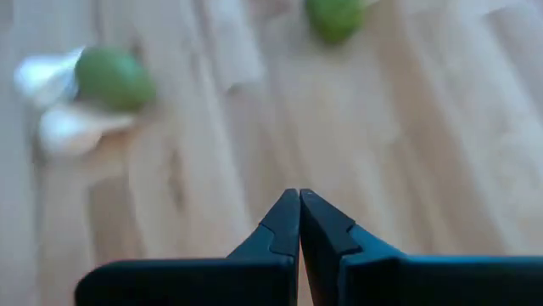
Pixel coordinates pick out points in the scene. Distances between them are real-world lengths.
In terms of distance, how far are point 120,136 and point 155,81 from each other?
2.27 inches

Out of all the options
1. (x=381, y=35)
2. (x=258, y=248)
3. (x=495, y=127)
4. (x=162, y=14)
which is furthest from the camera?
(x=162, y=14)

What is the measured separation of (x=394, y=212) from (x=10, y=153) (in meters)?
0.335

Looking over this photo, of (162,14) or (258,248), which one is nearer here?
(258,248)

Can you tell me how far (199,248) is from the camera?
21.0cm

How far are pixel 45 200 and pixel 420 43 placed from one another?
341mm

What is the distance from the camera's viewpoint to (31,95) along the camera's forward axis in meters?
0.216

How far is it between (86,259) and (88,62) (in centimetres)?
15.6

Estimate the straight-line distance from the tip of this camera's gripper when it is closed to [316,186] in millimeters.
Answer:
101

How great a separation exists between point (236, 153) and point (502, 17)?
0.236 m

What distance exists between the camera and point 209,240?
21.1 cm

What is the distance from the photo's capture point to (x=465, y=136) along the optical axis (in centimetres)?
20.1

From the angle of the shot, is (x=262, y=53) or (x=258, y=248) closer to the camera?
(x=258, y=248)

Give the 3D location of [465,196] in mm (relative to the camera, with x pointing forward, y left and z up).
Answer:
(193, -134, -31)

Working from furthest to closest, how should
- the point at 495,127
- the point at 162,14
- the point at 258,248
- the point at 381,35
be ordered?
the point at 162,14 → the point at 381,35 → the point at 495,127 → the point at 258,248

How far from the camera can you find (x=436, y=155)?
201mm

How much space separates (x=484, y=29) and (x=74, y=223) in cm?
36.8

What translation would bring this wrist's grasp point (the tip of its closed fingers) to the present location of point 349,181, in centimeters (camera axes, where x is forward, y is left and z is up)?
(9.6, -4.4, -0.3)

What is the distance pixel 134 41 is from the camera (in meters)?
0.255

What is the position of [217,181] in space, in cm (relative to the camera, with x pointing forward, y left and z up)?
(21.9, 4.7, -2.2)

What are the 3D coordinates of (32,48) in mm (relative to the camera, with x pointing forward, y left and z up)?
(269, 242, 103)

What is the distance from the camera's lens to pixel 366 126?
0.212 meters

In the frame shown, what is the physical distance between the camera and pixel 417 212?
0.640 feet

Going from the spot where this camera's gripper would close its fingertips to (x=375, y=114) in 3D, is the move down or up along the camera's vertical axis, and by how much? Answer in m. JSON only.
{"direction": "up", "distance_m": 0.049}

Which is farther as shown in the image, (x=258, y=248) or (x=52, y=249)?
(x=52, y=249)

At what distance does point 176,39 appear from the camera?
250mm

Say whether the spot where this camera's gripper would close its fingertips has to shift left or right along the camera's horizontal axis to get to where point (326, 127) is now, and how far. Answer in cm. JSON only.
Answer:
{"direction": "right", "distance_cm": 2.8}
